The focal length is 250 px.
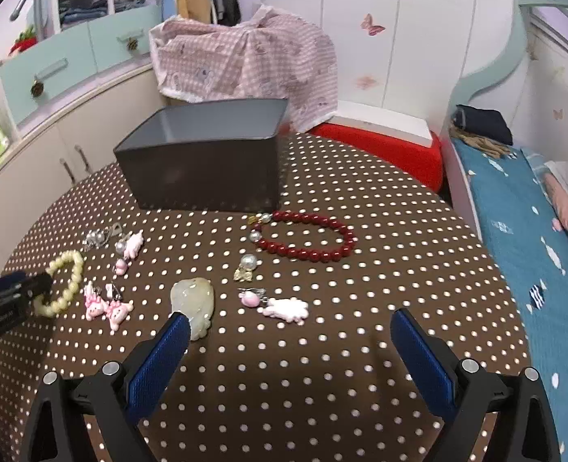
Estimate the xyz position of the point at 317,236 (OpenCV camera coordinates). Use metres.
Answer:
(0.025, 0.004, 0.192)

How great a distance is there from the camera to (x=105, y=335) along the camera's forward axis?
134 mm

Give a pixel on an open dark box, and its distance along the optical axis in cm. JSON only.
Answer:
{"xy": [206, 159], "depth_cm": 17.5}

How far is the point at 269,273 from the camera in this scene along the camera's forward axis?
170 millimetres

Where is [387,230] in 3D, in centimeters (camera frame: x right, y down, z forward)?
(8.4, -0.1, 19.4)

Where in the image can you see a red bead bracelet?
(306, 240)

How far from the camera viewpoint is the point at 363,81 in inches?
47.84

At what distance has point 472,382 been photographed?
0.051m

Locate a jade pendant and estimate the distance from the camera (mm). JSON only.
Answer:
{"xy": [194, 303], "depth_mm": 147}

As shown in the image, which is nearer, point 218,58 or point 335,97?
point 218,58

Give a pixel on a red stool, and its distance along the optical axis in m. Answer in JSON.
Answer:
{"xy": [377, 146], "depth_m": 1.129}

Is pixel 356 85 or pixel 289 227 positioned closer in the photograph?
pixel 289 227

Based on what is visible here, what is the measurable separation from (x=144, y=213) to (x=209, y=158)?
0.099 m

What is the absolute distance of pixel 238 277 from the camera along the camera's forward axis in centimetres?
16.6

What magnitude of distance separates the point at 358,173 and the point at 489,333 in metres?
0.194

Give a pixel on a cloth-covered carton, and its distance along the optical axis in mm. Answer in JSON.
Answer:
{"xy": [247, 61], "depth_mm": 652}

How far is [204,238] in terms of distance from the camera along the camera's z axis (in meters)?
0.193

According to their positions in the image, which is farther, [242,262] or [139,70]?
[139,70]

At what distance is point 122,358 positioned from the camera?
124 millimetres

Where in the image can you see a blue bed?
(536, 240)

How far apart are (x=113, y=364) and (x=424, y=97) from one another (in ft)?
5.221

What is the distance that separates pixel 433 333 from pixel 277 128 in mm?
177

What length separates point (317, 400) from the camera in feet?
0.369
